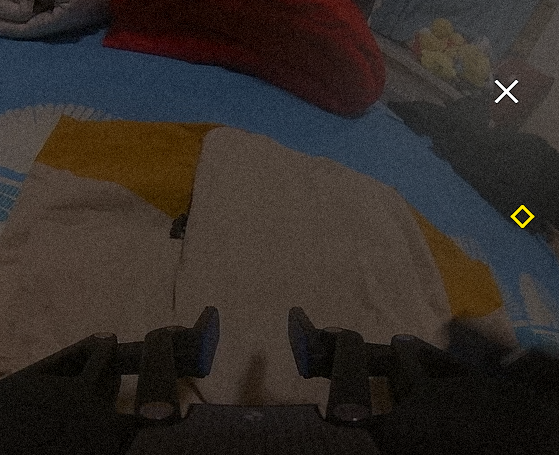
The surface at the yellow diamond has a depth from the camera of 76.8 cm.
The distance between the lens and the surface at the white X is 116.2 cm.
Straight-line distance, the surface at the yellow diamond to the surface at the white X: 78.9 cm.
